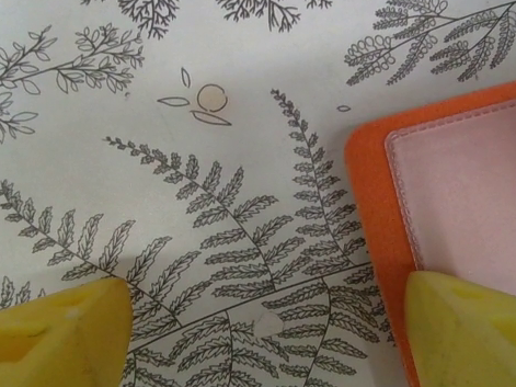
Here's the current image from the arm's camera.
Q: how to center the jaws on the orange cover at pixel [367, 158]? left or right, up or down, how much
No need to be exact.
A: 1 inch right, 1 inch up.
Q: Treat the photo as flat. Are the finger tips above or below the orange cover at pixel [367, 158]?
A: In the photo, the finger tips are below the orange cover at pixel [367, 158].
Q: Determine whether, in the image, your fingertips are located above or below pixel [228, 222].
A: In the image, the fingertips are below pixel [228, 222].
